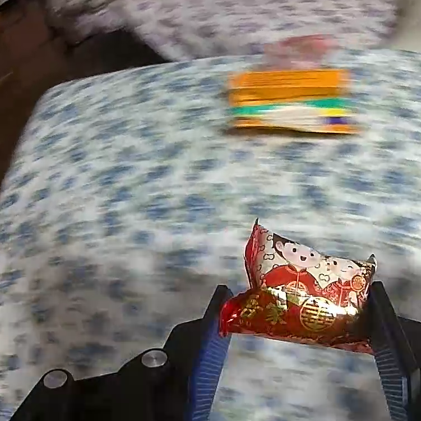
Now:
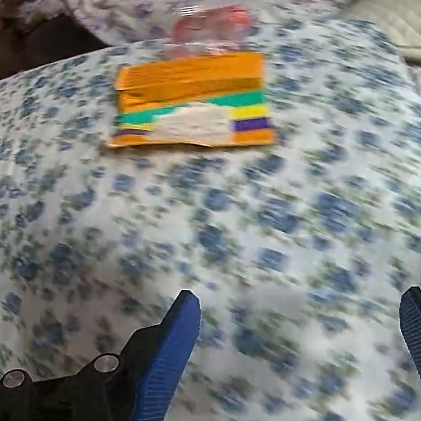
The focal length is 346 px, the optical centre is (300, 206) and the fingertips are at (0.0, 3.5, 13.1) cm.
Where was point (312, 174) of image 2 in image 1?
[378, 156]
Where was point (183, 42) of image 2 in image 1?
[277, 59]
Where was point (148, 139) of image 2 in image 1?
[265, 124]
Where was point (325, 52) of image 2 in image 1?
[384, 74]
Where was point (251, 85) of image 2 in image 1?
[338, 93]
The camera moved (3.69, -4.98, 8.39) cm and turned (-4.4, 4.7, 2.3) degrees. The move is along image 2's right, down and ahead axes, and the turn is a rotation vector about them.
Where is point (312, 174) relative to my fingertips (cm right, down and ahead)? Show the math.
Match in image 1: (378, 156)
Lens distortion: small
Corrected for the turn = (378, 156) rotated by (4.4, -4.7, -2.3) degrees = (347, 127)
Shift in y = 127 - 174 = -47 px
Pixels from centre = 127 - 206 = -79 px
Depth = (focal length * move down - pixels from centre * move ahead) / shift = (346 * (-4.98) - (-79) * 8.39) / (-47) = (-1723.08 - (-662.81)) / (-47) = -1060.27 / (-47) = 22.6 cm
Right of the camera = (x - centre x) * depth / focal length = (312 - 300) * 22.6 / 346 = 0.8 cm
Down from the camera = (y - centre y) * depth / focal length = (174 - 206) * 22.6 / 346 = -2.1 cm
Offset = (right, down, depth) - fingertips = (0.8, -2.1, 22.6) - (0.0, 3.5, 13.1) = (0.8, -5.6, 9.5) cm
Between the fingers? no
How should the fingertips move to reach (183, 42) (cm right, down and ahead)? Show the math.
Match in image 1: (277, 59)
Lens distortion: too large to triangulate
Depth by eye ≈ 23.3 cm
Right of the camera ≈ -9.0 cm
Down from the camera ≈ -12.5 cm
Offset = (right, down, depth) - fingertips = (-9.0, -12.5, 23.3) - (0.0, 3.5, 13.1) = (-9.0, -16.0, 10.2) cm
Between the fingers? no
